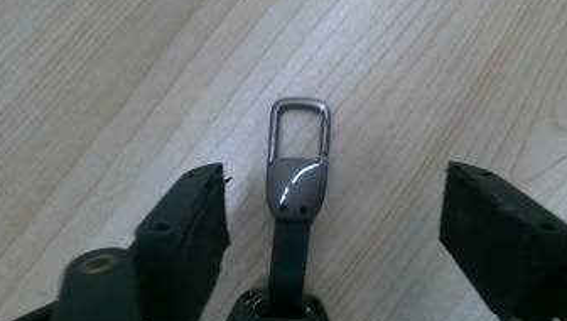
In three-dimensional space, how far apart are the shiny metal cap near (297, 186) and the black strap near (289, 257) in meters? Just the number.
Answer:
0.023
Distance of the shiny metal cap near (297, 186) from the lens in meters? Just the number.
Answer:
0.118
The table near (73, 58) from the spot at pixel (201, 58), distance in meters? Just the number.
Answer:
0.047
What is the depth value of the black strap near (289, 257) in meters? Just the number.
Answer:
0.118
